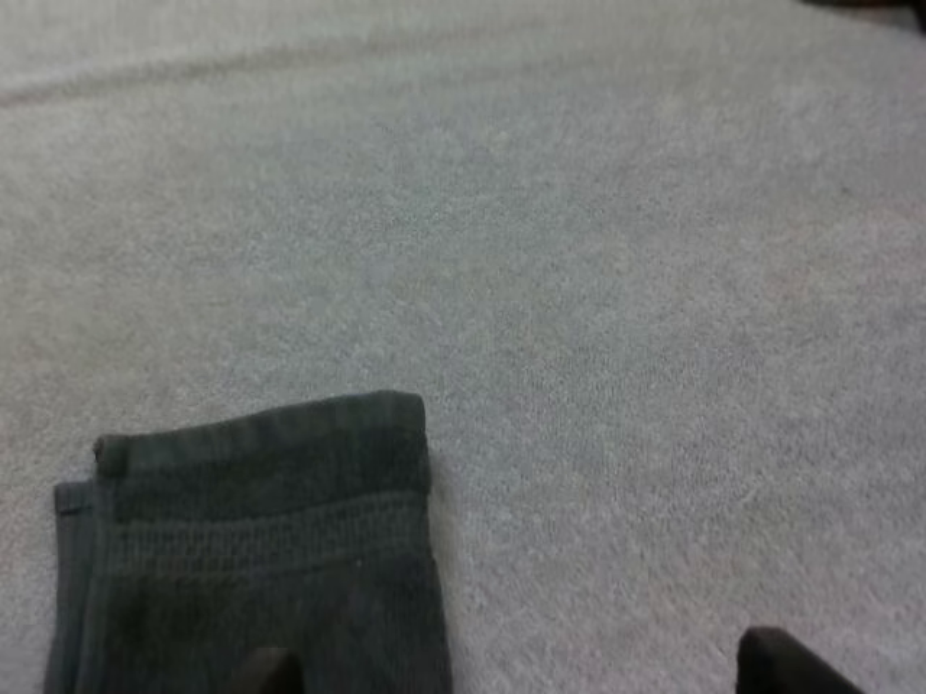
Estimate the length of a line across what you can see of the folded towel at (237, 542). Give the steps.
True size ≈ 11.8 cm
Endpoints: (57, 542), (430, 542)
Size in pixels = 430 - 57 = 373 px
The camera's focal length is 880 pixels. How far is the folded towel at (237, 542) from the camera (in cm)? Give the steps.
Distance from the camera = focal length * true size / size in pixels = 880 * 11.8 / 373 = 27.8 cm
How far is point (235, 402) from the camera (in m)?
0.314
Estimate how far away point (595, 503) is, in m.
0.309
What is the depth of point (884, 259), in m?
0.361
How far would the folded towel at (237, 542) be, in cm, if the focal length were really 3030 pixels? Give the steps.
Distance from the camera = focal length * true size / size in pixels = 3030 * 11.8 / 373 = 95.9 cm
